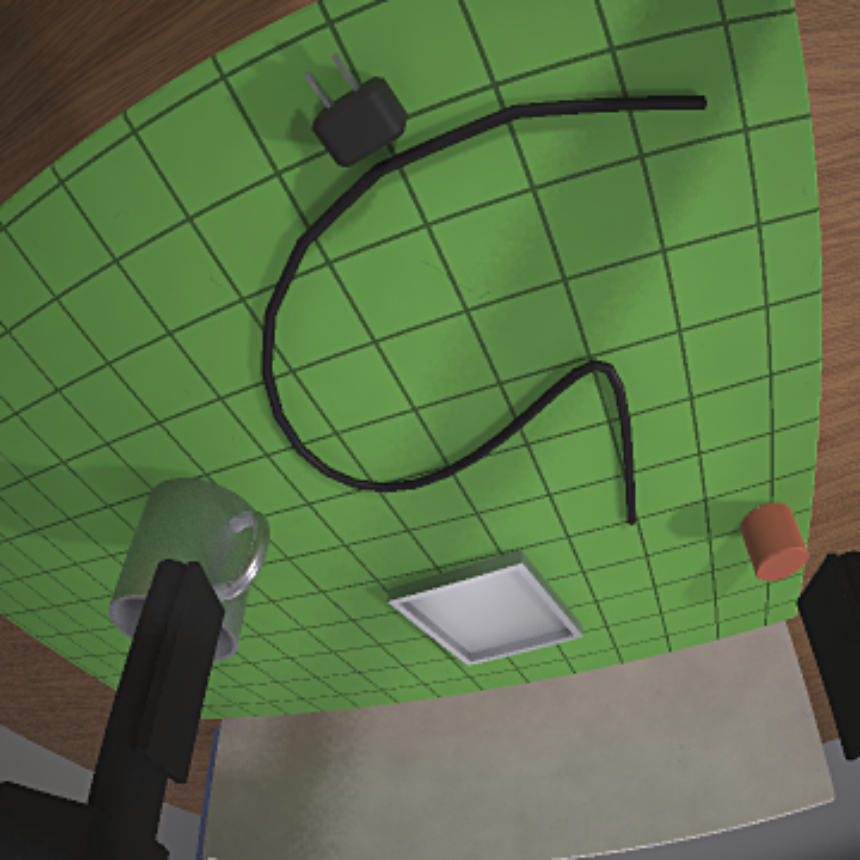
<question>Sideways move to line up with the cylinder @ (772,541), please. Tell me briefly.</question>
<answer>Close to 7.9 in right.</answer>
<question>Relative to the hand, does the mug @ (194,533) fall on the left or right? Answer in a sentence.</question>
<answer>I'd say left.</answer>
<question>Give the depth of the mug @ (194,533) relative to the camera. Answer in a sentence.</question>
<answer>It's about 14.0 in away.</answer>
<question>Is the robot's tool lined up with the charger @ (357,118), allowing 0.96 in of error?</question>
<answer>nope</answer>
